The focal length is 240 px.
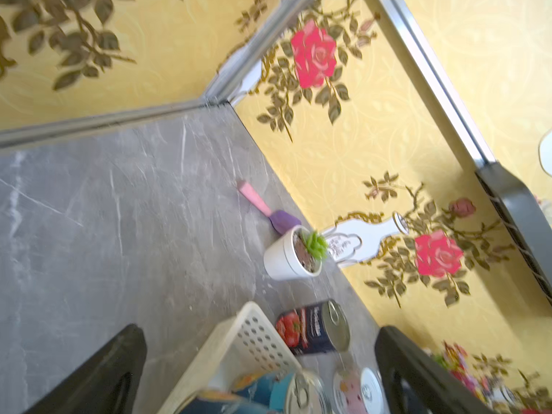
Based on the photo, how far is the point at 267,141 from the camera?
0.689 m

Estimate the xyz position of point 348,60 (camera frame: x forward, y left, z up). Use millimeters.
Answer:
(546, -157, 303)

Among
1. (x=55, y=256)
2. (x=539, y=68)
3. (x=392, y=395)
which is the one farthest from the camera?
(x=539, y=68)

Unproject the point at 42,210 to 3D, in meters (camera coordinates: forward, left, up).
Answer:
(0.259, 0.269, -0.004)

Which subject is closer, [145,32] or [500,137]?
[145,32]

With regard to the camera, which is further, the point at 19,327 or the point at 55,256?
the point at 55,256

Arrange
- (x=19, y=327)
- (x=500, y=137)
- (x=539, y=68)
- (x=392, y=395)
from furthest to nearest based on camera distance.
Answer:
(x=500, y=137)
(x=539, y=68)
(x=19, y=327)
(x=392, y=395)

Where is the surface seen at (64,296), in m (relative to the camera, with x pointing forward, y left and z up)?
(0.245, 0.227, -0.090)

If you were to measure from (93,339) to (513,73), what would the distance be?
755 mm

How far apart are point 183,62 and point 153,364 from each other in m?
0.465

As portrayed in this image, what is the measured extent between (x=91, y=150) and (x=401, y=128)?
60.2 cm

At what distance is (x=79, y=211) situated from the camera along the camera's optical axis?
28.6cm

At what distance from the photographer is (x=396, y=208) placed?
25.43 inches

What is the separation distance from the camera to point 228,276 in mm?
421

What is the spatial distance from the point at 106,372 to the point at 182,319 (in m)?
0.287

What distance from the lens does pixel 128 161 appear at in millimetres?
362

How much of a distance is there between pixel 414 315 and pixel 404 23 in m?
0.694

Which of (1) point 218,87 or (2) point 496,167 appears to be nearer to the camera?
(2) point 496,167

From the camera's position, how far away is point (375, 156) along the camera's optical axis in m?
0.610

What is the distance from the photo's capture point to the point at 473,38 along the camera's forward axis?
0.470 m

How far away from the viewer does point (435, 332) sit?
744 millimetres

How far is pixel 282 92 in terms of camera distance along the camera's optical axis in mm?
621

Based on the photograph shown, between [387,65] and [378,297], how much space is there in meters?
0.590
